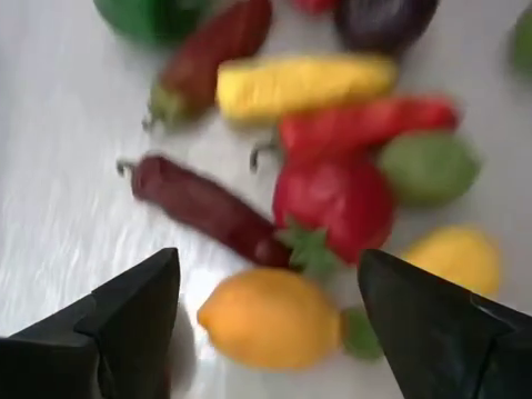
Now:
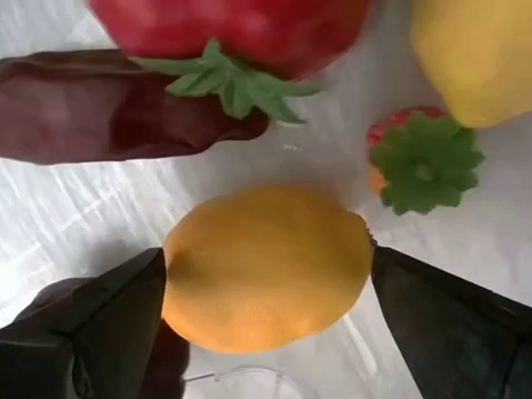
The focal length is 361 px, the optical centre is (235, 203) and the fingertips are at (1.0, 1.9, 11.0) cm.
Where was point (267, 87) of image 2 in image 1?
[325, 259]
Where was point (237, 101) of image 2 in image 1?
[301, 256]
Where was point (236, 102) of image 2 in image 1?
[300, 256]
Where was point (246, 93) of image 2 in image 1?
[308, 255]
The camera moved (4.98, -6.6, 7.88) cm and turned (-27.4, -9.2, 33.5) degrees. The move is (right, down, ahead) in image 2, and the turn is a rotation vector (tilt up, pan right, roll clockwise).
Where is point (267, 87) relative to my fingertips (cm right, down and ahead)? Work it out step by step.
Match in image 1: (325, 259)
Lens distortion: small
Without the rotation = (325, 259) rotated by (27.4, 9.2, -33.5) degrees = (362, 1)
Parallax in x = 362 - 267 = 95 px
Pixels from centre = 362 - 235 = 127 px
Depth = (focal length * move right - pixels from centre * move ahead) / parallax = (361 * 4.98 - 127 * 7.88) / 95 = (1797.78 - 1000.76) / 95 = 797.02 / 95 = 8.4 cm
Right of the camera = (x - centre x) * depth / focal length = (267 - 235) * 8.4 / 361 = 0.7 cm
Down from the camera = (y - centre y) * depth / focal length = (87 - 203) * 8.4 / 361 = -2.7 cm
Offset = (right, down, depth) - fingertips = (0.7, -2.7, 8.4) - (1.0, 1.9, 11.0) = (-0.3, -4.6, -2.6) cm
Between the fingers? no
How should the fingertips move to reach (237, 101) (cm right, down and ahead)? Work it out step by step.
Match in image 1: (301, 256)
Lens distortion: small
Without the rotation = (301, 256) rotated by (27.4, 9.2, -33.5) degrees = (335, 15)
Parallax in x = 335 - 237 = 98 px
Pixels from centre = 335 - 235 = 100 px
Depth = (focal length * move right - pixels from centre * move ahead) / parallax = (361 * 4.98 - 100 * 7.88) / 98 = (1797.78 - 788) / 98 = 1009.78 / 98 = 10.3 cm
Right of the camera = (x - centre x) * depth / focal length = (237 - 235) * 10.3 / 361 = 0.1 cm
Down from the camera = (y - centre y) * depth / focal length = (101 - 203) * 10.3 / 361 = -2.9 cm
Offset = (right, down, depth) - fingertips = (0.1, -2.9, 10.3) - (1.0, 1.9, 11.0) = (-0.9, -4.8, -0.7) cm
Between the fingers? no
